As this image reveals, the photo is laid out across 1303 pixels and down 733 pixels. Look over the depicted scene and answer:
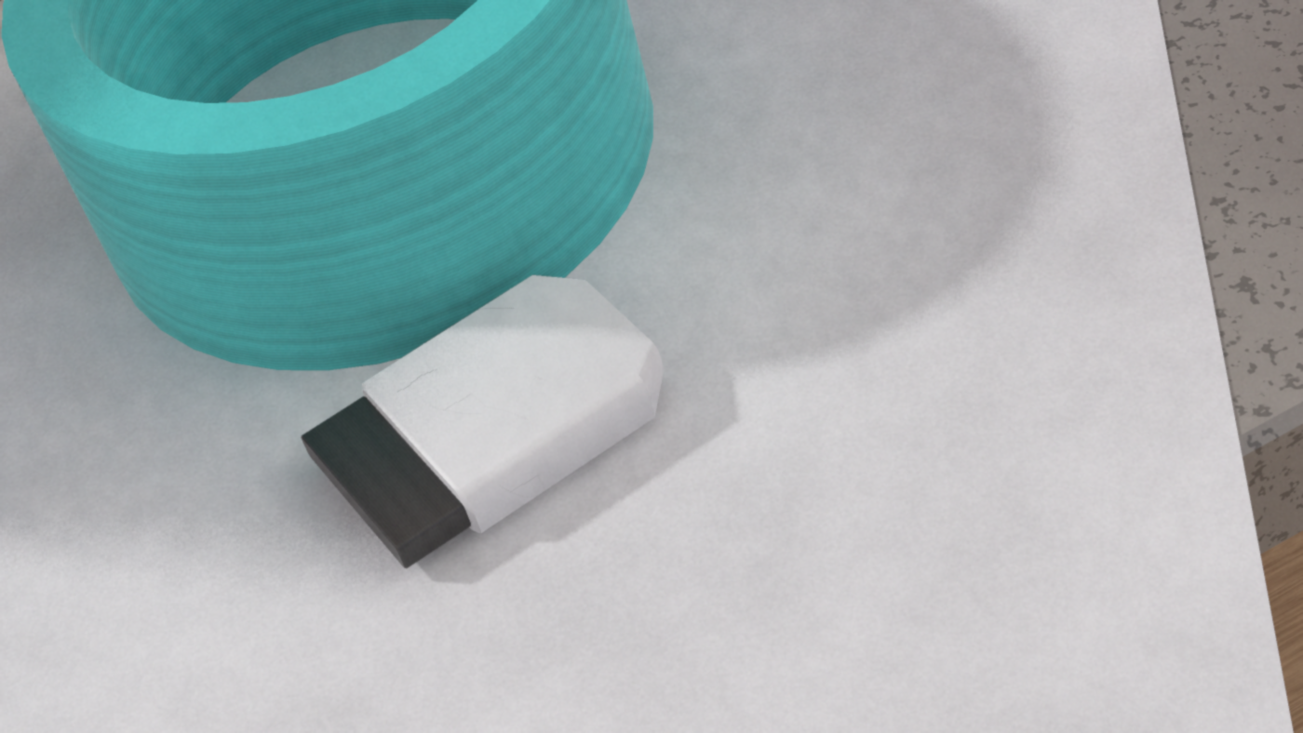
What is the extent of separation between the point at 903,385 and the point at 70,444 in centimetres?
13.4

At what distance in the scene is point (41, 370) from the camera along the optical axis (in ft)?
1.243

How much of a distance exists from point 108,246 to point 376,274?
0.168 feet

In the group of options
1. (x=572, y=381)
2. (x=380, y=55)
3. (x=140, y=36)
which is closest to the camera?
(x=572, y=381)

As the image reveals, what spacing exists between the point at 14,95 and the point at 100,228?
0.076 metres

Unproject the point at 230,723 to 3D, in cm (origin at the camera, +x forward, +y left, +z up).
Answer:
(32.3, 6.0, -5.1)

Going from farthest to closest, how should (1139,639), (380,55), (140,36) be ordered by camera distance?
(380,55)
(140,36)
(1139,639)

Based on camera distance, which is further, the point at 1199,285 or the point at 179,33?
the point at 179,33

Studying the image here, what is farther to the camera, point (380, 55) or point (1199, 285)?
point (380, 55)

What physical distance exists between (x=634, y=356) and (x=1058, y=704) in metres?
0.084

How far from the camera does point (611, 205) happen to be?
37.3cm

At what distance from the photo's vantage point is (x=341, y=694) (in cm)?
32.2

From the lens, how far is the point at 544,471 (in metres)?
0.336

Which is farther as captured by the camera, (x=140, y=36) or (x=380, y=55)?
(x=380, y=55)

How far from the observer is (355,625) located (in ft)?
1.083

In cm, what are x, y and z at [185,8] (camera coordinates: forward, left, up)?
(40.1, 8.2, 6.3)

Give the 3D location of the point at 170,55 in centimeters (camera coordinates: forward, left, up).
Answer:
(40.1, 8.5, 5.5)

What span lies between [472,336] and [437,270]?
0.012 metres

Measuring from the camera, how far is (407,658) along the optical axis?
324mm

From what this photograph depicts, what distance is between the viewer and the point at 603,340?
0.345 m

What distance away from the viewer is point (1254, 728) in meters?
0.291

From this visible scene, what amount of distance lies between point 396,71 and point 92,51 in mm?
65

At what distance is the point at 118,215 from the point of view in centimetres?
35.5
